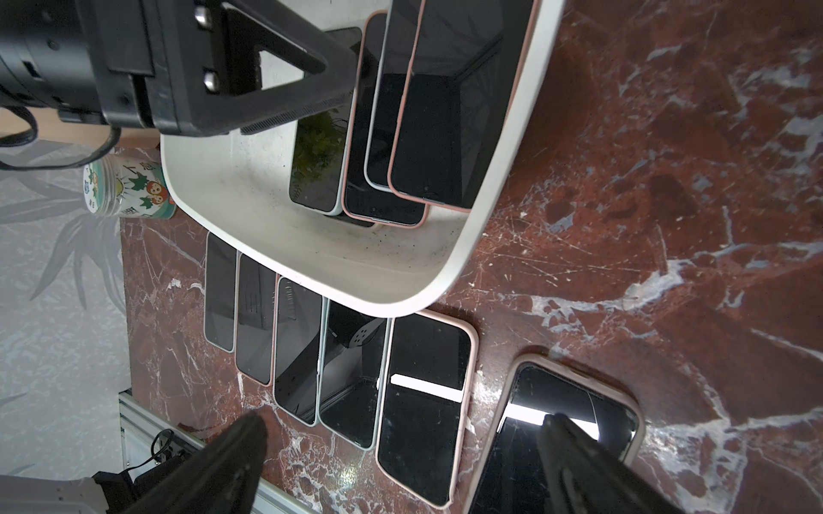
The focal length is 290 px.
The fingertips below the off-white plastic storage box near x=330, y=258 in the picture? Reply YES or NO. YES.
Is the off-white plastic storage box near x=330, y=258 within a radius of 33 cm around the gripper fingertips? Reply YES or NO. YES.
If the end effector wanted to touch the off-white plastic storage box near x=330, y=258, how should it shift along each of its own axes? 6.4 cm left, 2.4 cm down, 16.2 cm forward.
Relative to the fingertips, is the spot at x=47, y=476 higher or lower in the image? Lower.
